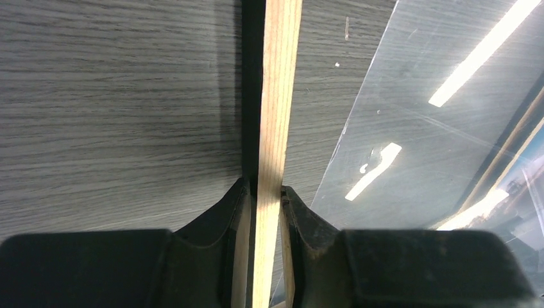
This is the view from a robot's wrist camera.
Compute the depth of the spot at column 290, row 50 in camera coordinates. (in m) Answer in JSON.
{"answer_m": 0.116}
Measure how far the spot at column 255, row 163 and the spot at column 382, row 188 are from each other. (in m) Answer in JSON.
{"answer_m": 0.155}
What's the camera depth reading for the spot at column 102, row 163? (in m) Answer in JSON.
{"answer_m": 0.117}
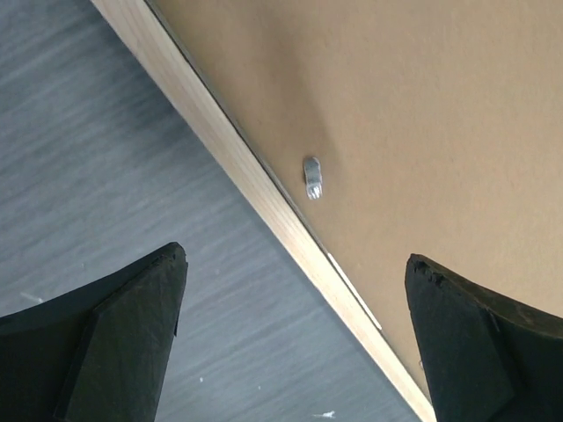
Compute the depth of the spot at column 22, row 185 in camera coordinates. (in m) Answer in JSON.
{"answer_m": 0.174}
Measure how far the spot at column 399, row 389 and the spot at column 22, row 185 are from each other. (in m) Answer in JSON.
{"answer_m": 0.294}
What's the camera depth reading for the spot at column 399, row 389? (in m) Answer in JSON.
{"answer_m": 0.305}
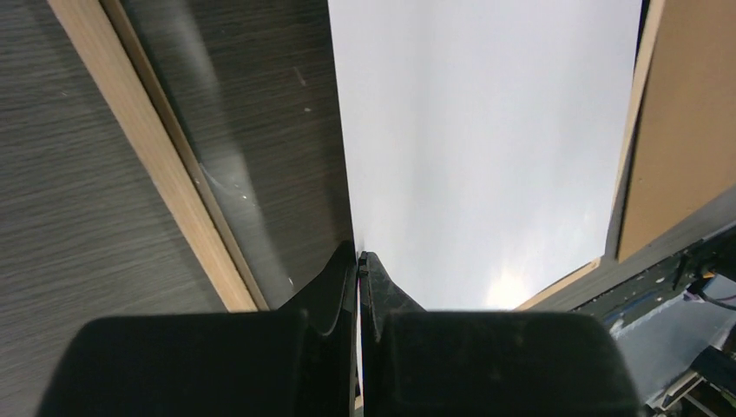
Compute the depth of the spot at column 557, row 135 in camera coordinates. (in m) Answer in JSON.
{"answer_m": 0.268}
Measure how far the spot at column 543, row 193 and the spot at column 732, row 171 are from each other. (in m) Answer in JSON.
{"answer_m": 0.370}
What's the camera depth reading for the spot at column 669, row 183? (in m) Answer in JSON.
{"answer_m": 0.411}
